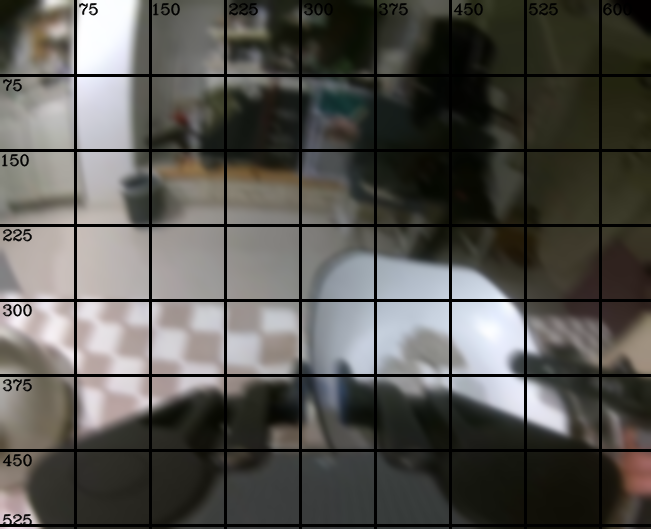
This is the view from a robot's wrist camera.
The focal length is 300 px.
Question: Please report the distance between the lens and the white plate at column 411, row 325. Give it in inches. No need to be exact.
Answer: ~8 inches.

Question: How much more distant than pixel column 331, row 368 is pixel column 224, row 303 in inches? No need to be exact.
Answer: ~45 inches.

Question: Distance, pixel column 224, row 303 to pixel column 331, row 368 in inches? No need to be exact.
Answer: ~49 inches.

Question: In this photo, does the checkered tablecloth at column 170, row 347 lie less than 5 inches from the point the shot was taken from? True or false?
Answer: False.

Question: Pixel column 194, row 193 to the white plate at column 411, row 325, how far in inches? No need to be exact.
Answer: ~72 inches.

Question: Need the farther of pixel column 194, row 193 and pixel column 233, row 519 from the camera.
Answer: Pixel column 194, row 193.

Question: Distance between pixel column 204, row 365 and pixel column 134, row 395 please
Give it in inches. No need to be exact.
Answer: ~3 inches.

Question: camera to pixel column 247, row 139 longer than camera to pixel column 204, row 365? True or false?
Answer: True.

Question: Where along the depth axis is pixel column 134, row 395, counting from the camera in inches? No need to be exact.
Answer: ~9 inches.

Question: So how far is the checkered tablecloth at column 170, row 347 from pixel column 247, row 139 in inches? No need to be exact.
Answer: ~64 inches.

